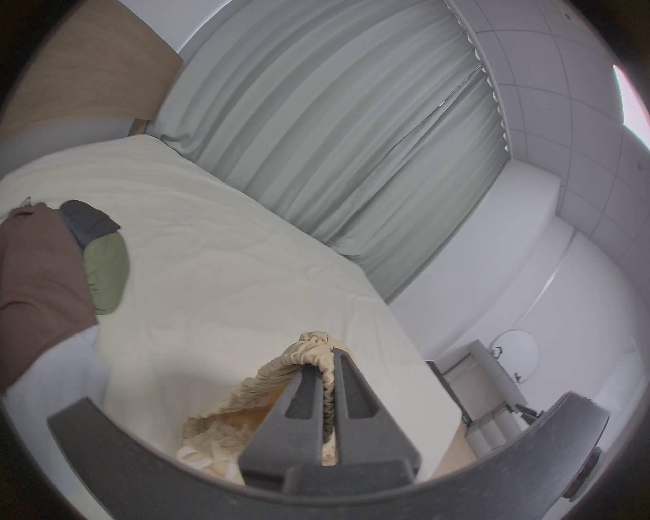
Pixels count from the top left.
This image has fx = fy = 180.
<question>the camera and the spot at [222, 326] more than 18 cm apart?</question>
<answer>Yes.</answer>
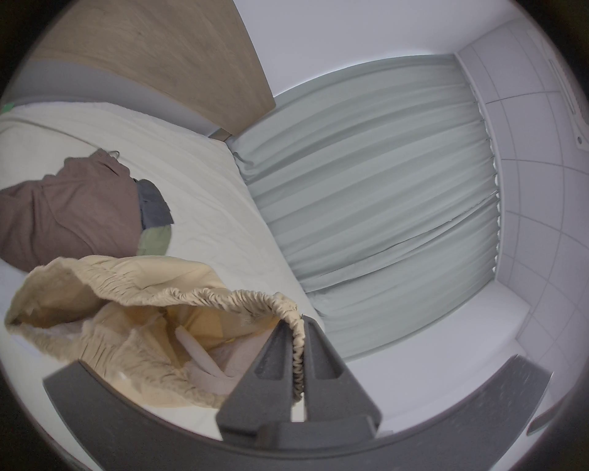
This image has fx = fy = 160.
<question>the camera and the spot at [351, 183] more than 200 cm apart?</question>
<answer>No.</answer>
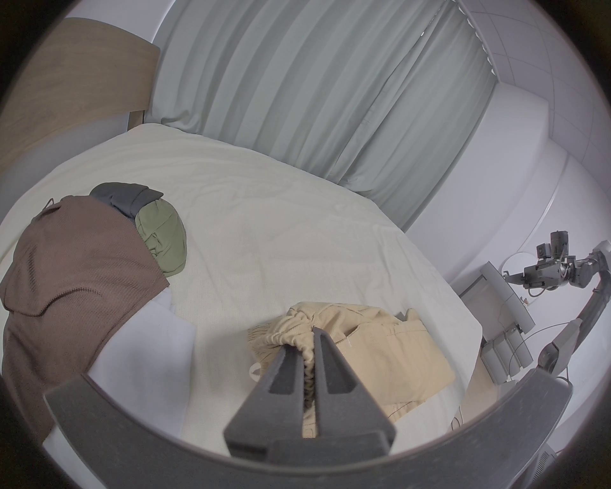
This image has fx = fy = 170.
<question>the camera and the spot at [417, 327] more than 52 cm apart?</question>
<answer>No.</answer>
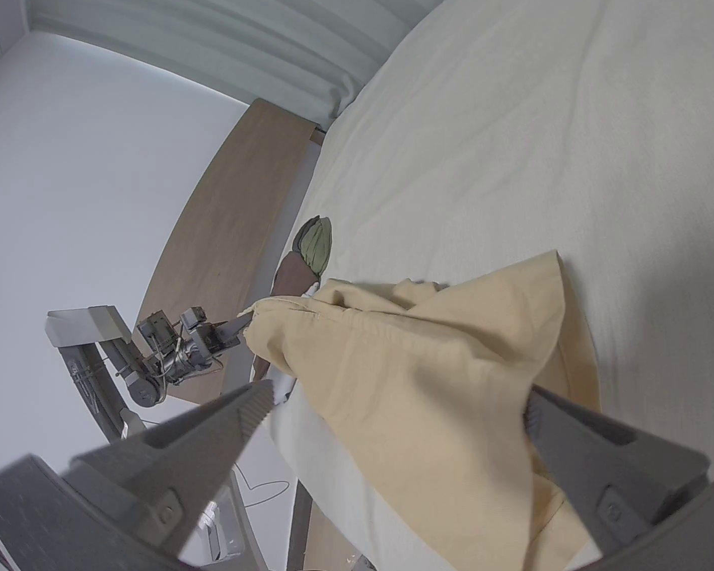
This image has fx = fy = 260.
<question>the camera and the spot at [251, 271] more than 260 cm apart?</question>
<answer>No.</answer>
